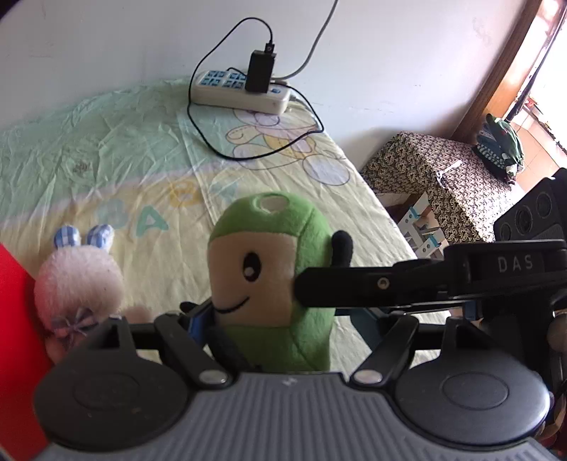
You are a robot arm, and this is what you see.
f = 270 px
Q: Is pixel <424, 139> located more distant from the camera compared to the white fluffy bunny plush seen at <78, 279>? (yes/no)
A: Yes
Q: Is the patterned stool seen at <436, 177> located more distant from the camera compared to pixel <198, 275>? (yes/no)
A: Yes
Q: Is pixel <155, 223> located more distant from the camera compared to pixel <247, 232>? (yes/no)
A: Yes
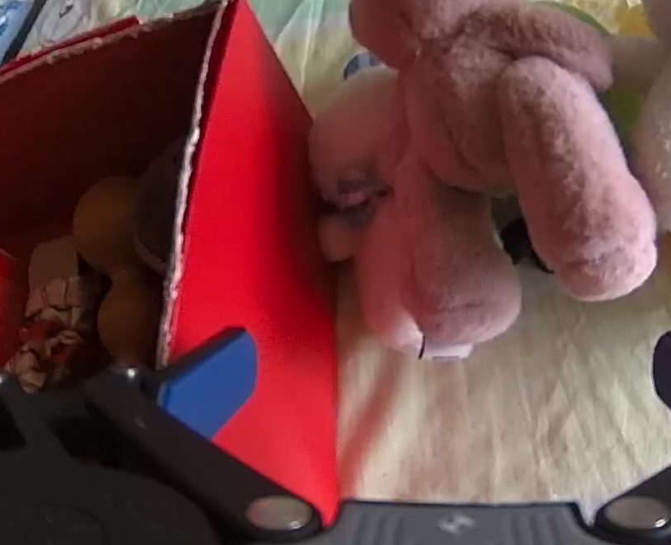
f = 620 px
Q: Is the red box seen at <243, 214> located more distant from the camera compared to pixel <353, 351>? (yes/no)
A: No
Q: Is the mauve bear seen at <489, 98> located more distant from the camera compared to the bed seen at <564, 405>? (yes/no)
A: No
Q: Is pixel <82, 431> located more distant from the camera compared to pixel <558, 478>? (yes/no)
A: No
